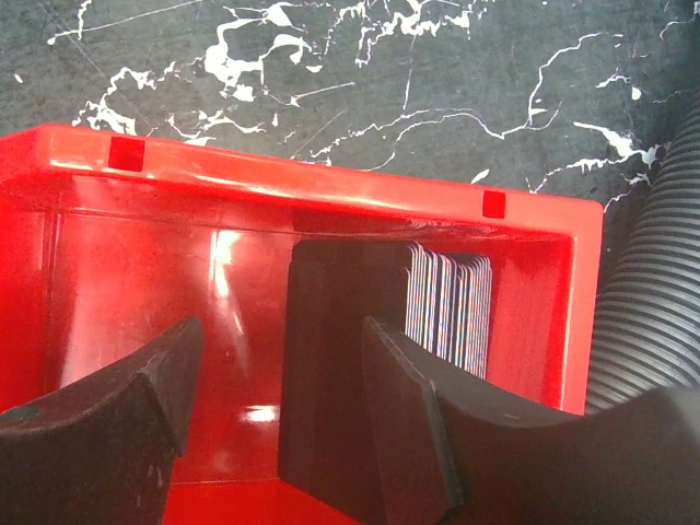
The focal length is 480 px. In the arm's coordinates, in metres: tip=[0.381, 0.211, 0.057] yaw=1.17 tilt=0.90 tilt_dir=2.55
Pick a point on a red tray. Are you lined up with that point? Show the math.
Red tray: at (109, 234)
Where the gripper would land if it went straight down: (258, 317)
Offset right in the image ≈ -0.054 m
Offset up in the image ≈ 0.031 m
Image right, in the arm's axes = (cos(yaw), sin(yaw)) = (cos(1.17), sin(1.17)) = (0.390, 0.921)
Image up, in the arm's axes = (-sin(yaw), cos(yaw)) = (-0.921, 0.390)
Move = offset right × image right + offset up × image up = -0.054 × (0.390, 0.921) + 0.031 × (-0.921, 0.390) = (-0.050, -0.038) m
Goal = tip + move = (0.381, 0.211) + (-0.050, -0.038) = (0.331, 0.173) m
Distance to move = √((-0.050)² + (-0.038)²) = 0.063 m
Lined up (within 0.02 m)? 0.063 ≥ 0.02, so no
